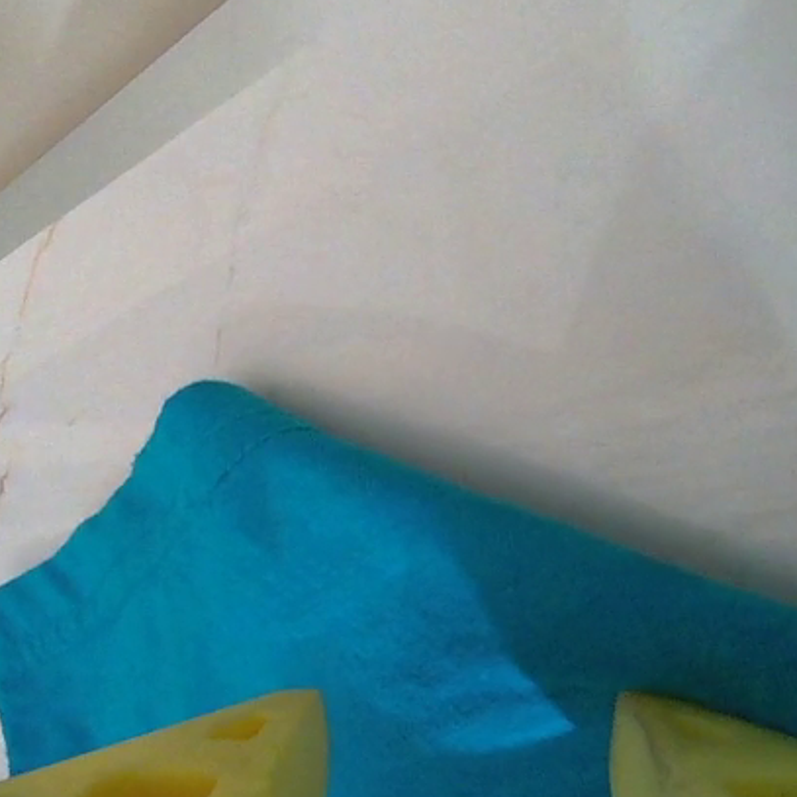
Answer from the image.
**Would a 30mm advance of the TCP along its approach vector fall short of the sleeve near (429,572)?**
No

